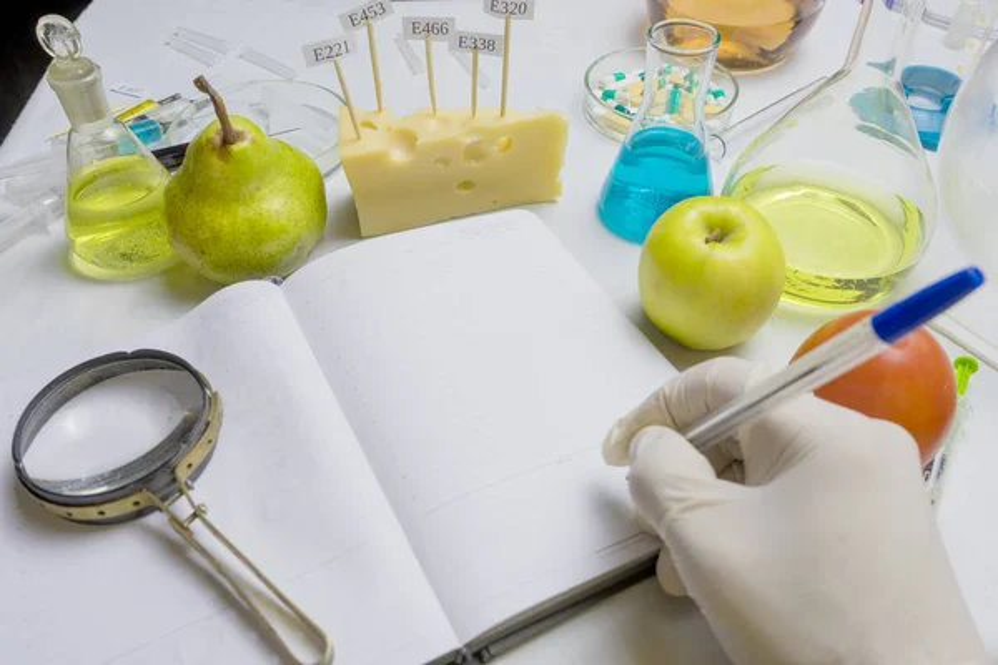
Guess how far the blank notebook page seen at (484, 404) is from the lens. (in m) Roughly 0.479 m.
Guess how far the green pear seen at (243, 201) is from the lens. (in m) Roughly 0.524 m.
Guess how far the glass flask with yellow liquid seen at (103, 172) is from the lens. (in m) Roughly 0.551 m.
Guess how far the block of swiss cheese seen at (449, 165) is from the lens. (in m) Roughly 0.572 m.
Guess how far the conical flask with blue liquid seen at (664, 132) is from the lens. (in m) Roughly 0.565 m.
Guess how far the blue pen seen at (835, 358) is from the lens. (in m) Roughly 0.387 m.
